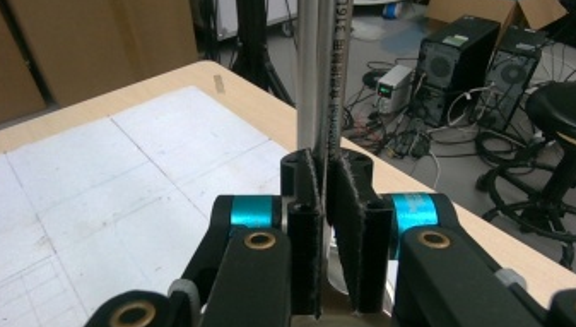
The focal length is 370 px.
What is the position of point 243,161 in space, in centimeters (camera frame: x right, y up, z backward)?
(-5.2, 0.2, -43.2)

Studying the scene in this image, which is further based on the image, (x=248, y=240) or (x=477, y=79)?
(x=477, y=79)

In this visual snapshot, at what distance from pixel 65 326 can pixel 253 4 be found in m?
1.153

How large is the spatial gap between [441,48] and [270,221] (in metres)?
1.515

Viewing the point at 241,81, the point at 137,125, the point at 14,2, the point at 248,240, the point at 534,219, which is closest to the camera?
the point at 248,240

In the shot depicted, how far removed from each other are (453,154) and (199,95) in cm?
120.6

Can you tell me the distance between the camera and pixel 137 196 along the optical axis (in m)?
0.391

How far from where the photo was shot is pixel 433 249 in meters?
0.066

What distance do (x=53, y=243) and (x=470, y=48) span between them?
1.483 meters

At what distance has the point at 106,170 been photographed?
16.67 inches

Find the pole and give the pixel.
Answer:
(310,47)

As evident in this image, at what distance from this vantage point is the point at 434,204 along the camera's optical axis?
0.285 feet

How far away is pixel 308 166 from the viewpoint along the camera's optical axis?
97mm

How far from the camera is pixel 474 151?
147.6cm

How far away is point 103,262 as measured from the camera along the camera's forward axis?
0.326m

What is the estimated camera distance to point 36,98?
1.614 meters

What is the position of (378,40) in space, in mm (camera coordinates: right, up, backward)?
(564, 766, -2321)
